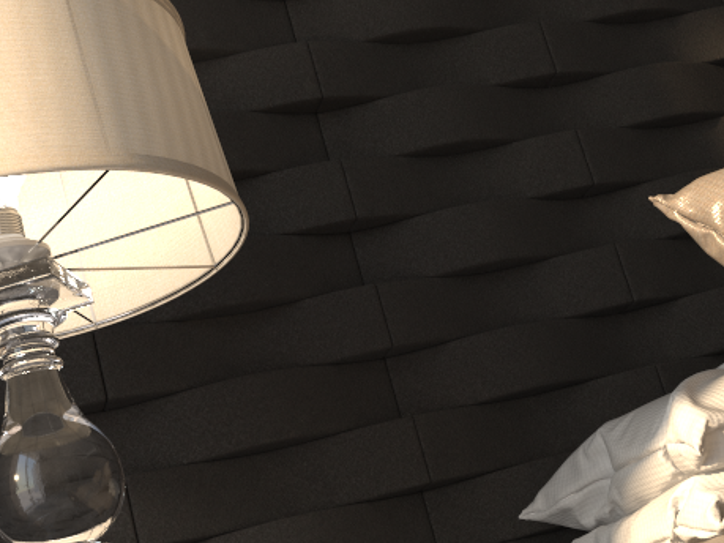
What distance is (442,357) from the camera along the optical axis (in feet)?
6.59

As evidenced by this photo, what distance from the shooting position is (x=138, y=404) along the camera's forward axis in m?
1.88

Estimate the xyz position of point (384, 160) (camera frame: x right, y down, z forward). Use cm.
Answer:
(3, -17, 209)

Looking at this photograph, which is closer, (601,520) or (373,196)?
(601,520)

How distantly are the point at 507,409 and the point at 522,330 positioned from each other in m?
0.12

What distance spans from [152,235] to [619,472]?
0.64 metres

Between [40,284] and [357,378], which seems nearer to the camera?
[40,284]

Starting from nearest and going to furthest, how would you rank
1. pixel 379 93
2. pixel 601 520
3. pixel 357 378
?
pixel 601 520
pixel 357 378
pixel 379 93

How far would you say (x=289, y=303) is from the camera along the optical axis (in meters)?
1.98

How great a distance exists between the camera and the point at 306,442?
1915 millimetres

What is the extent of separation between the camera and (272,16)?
216 cm

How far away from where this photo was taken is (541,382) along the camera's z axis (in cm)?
200

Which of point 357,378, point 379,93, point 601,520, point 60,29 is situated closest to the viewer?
point 60,29

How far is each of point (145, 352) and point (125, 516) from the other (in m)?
0.22

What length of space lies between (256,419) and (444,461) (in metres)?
0.27

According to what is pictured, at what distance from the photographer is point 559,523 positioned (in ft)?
6.16

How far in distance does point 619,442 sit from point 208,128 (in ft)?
2.25

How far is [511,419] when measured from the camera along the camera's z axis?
201cm

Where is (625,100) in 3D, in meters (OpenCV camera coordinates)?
(0.43, -0.28, 2.25)

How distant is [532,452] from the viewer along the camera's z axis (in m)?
2.00

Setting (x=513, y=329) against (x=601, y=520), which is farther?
(x=513, y=329)

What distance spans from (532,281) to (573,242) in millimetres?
108

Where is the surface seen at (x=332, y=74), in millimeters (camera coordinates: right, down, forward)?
(-44, -297, 2106)
